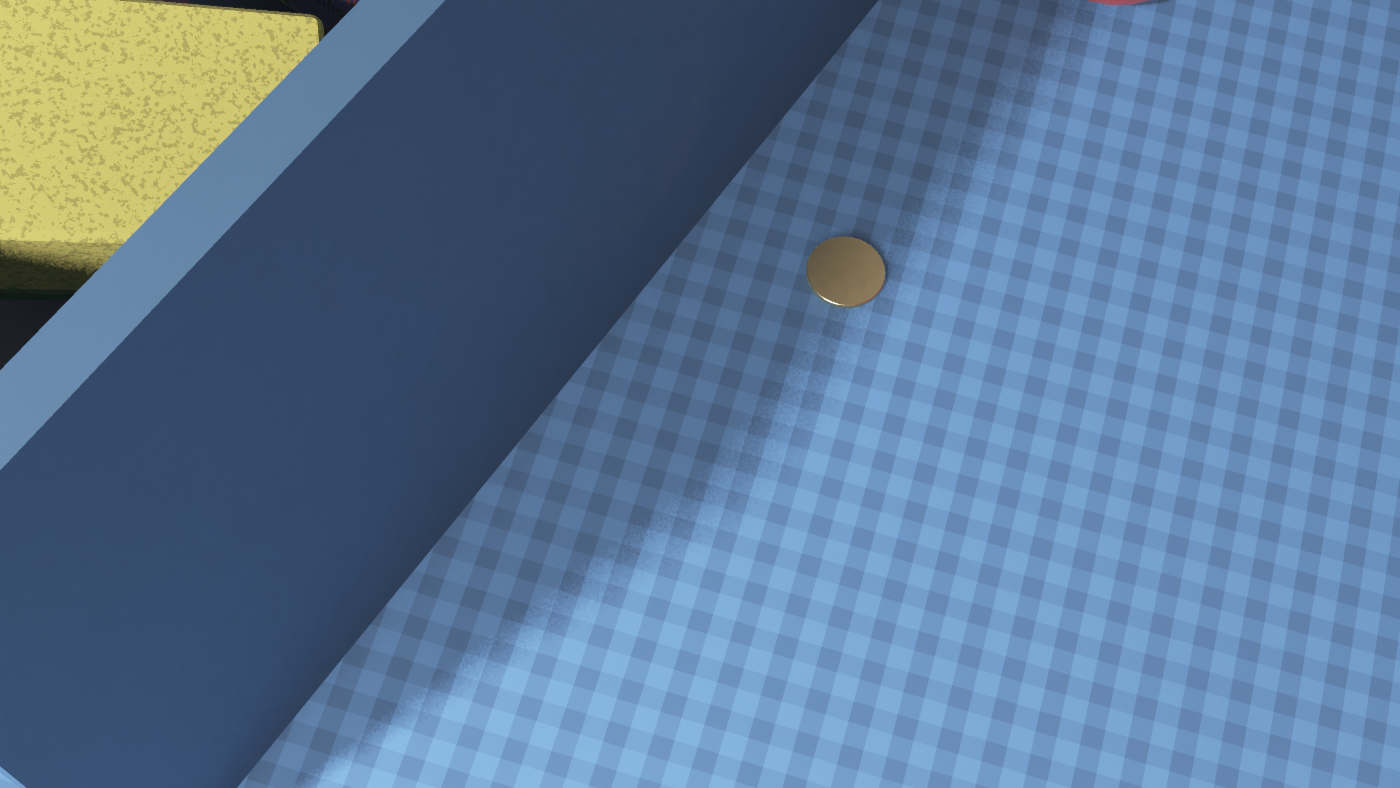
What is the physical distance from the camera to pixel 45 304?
1.848 ft

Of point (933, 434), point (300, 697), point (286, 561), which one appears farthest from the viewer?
point (933, 434)

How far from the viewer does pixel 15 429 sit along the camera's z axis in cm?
31.2

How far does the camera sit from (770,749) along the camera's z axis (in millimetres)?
517

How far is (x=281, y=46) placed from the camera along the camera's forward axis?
1.519 feet

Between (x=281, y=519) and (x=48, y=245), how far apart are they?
3.26 inches

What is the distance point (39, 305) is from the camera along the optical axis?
0.56 meters

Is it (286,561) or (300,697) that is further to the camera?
(300,697)

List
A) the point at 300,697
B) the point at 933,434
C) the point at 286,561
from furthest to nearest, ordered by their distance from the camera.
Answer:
the point at 933,434 > the point at 300,697 > the point at 286,561

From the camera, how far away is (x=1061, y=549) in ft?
1.79

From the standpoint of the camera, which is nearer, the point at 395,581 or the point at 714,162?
the point at 395,581

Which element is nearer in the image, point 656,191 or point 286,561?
point 286,561

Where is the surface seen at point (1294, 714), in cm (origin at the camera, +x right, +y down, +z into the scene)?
(16.9, 9.1, 52.8)

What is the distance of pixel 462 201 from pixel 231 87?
3.14 inches

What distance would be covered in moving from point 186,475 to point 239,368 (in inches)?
0.99

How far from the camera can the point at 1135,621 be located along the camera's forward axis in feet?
1.76

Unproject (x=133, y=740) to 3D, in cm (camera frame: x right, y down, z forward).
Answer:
(-12.9, 7.9, 42.4)

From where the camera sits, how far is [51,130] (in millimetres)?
432

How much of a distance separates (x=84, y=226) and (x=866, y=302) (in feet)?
0.80

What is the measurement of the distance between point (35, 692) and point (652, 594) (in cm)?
20.6

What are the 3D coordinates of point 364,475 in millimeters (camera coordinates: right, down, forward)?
(-83, 20, 457)

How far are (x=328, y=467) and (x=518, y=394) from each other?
10.2cm

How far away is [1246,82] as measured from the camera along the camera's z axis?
2.034ft
